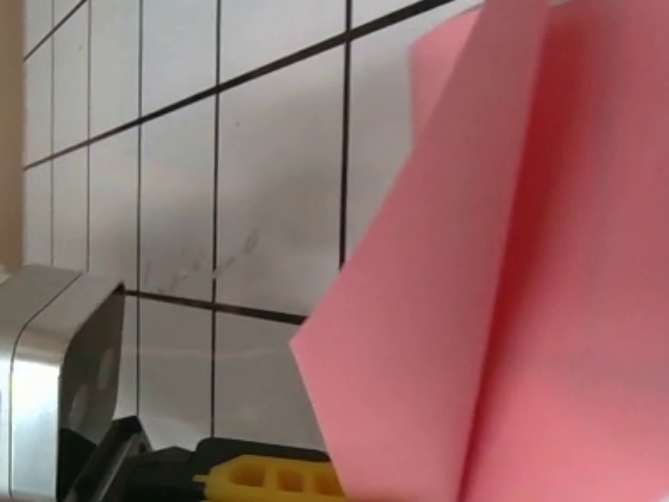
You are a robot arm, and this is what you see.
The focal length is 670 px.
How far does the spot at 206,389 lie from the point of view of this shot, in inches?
~12.6 in.

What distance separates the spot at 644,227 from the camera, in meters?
~0.144 m.

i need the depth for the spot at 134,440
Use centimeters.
~21.3 cm.

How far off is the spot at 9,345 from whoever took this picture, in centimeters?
~13.4 cm.

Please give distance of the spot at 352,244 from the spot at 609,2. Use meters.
~0.110 m.

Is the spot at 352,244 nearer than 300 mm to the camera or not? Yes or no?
Yes.

